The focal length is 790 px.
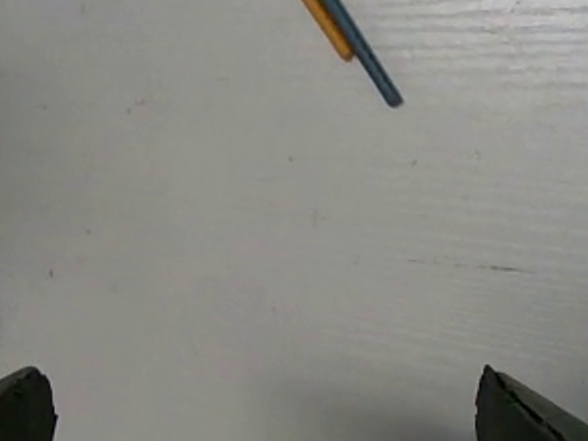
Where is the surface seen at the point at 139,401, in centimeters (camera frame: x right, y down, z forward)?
(-5.8, 6.8, 29.1)

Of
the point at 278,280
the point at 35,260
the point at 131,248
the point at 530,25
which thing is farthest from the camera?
the point at 35,260

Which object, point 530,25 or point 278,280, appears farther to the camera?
point 278,280

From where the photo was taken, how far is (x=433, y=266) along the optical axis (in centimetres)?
23.9

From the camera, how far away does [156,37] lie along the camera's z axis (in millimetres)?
275

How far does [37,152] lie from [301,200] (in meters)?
0.111

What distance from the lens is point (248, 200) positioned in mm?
265

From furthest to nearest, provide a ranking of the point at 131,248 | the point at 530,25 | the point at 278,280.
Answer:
the point at 131,248 → the point at 278,280 → the point at 530,25

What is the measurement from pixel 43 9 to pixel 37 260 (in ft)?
0.306

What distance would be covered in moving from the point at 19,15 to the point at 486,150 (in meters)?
0.181

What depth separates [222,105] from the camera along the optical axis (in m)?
0.266

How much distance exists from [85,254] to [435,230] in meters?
0.134

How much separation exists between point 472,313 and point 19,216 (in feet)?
0.586

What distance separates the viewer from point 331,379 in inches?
10.09

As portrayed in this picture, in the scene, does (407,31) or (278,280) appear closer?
(407,31)

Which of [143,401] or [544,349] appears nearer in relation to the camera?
[544,349]

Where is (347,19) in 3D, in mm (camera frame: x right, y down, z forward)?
(16, -60, 245)

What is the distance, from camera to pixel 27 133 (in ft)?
0.995

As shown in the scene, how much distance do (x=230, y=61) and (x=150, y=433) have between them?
13.8 centimetres

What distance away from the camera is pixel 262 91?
259 mm

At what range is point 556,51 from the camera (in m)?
0.220

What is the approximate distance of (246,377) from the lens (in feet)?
0.886

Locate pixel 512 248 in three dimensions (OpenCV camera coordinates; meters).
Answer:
(0.063, 0.008, 0.229)
